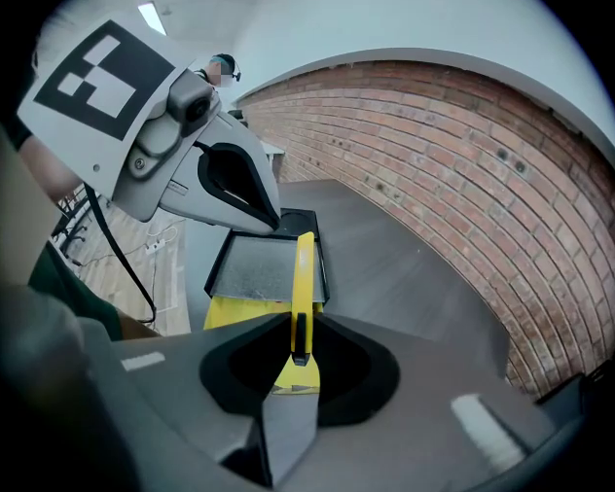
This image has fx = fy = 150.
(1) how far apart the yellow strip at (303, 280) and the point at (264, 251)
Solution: 19.3 centimetres
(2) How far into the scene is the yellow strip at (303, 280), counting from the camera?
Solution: 12.4 centimetres
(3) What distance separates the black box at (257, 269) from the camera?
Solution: 26.4 centimetres
